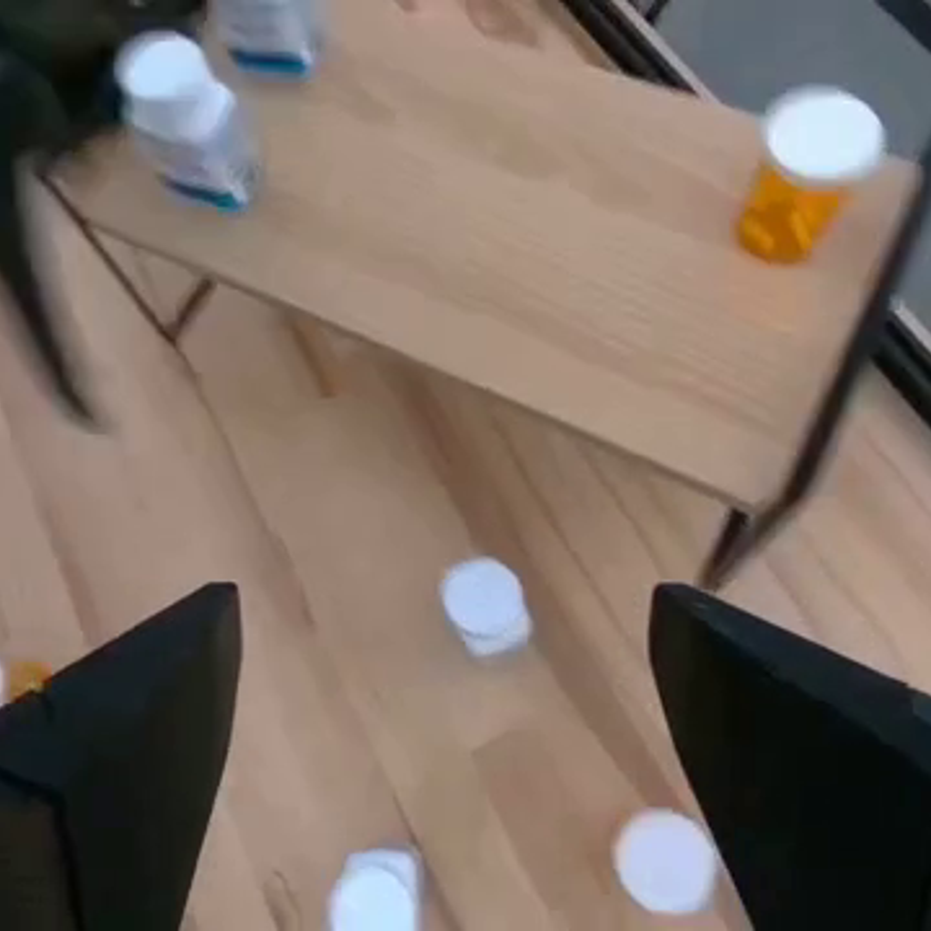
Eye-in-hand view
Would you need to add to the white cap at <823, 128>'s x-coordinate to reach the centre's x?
no
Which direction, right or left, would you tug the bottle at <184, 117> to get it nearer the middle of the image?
right
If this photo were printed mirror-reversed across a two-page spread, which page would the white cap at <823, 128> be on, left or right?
left
